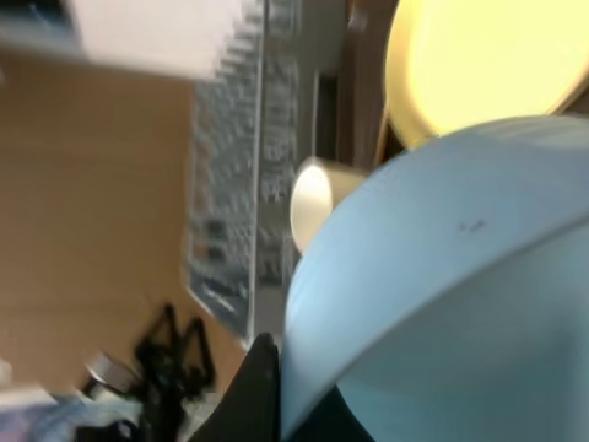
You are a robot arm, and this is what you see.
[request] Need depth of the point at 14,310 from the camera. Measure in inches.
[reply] Looks like 35.6 inches.
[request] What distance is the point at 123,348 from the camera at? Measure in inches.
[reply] Close to 38.7 inches.
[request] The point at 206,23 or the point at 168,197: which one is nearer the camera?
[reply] Pretty sure it's the point at 206,23.
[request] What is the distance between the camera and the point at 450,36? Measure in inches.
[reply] 11.9 inches or so.
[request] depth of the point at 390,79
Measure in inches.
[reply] Estimated at 13.7 inches.
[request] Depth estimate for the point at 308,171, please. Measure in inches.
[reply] 13.3 inches from the camera.
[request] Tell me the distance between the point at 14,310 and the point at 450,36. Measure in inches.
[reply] 41.0 inches or so.
